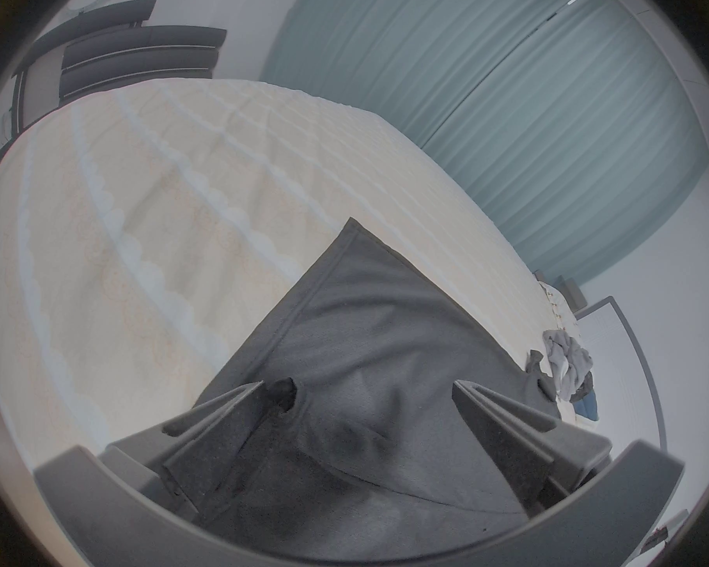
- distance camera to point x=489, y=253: 502 millimetres.
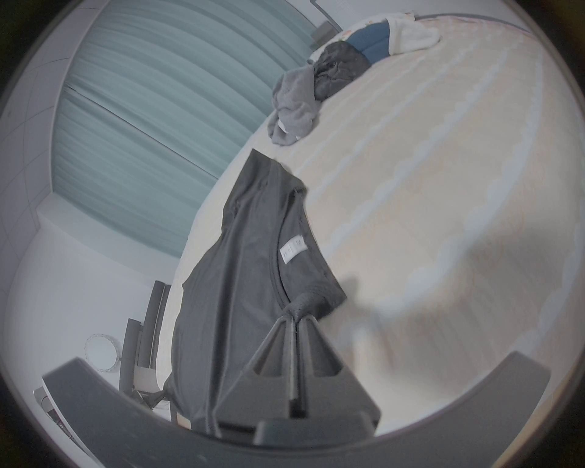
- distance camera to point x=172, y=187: 1505 millimetres.
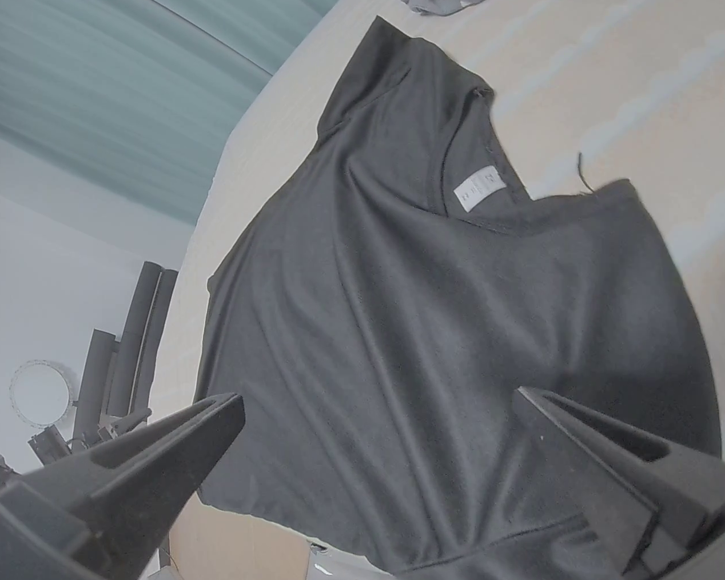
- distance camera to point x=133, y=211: 2027 millimetres.
